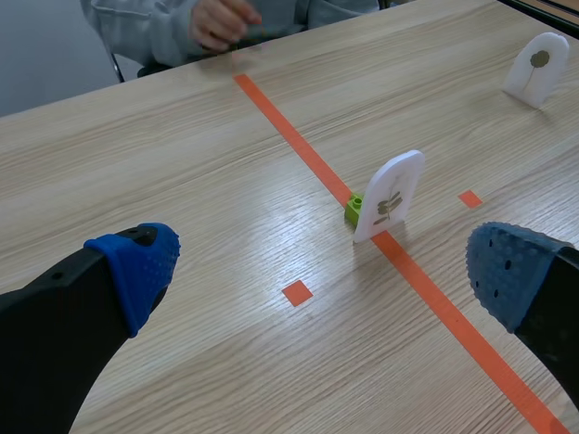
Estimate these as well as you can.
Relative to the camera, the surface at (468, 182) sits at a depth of 40.6 centimeters.
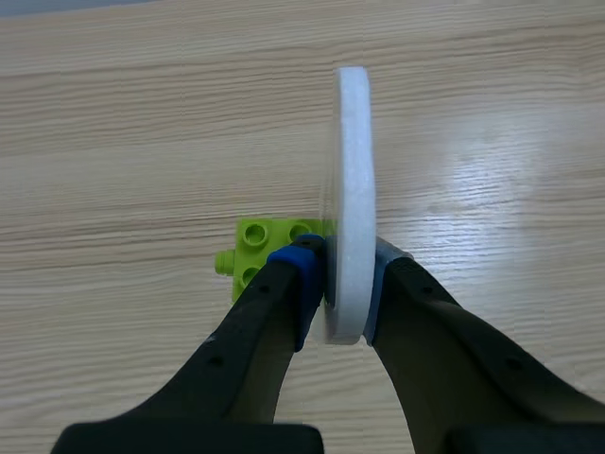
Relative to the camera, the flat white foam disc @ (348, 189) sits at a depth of 8.0 centimeters.
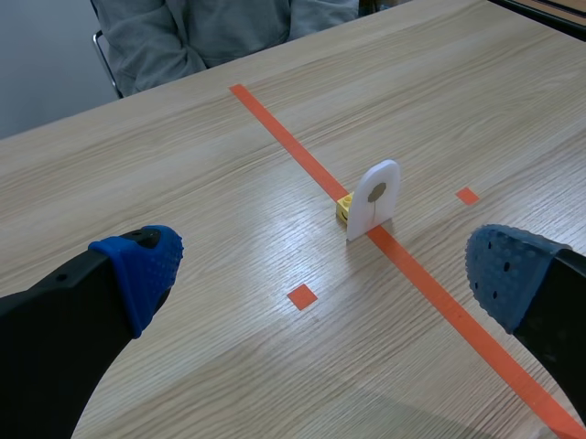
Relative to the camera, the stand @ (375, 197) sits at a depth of 32.8 centimeters.
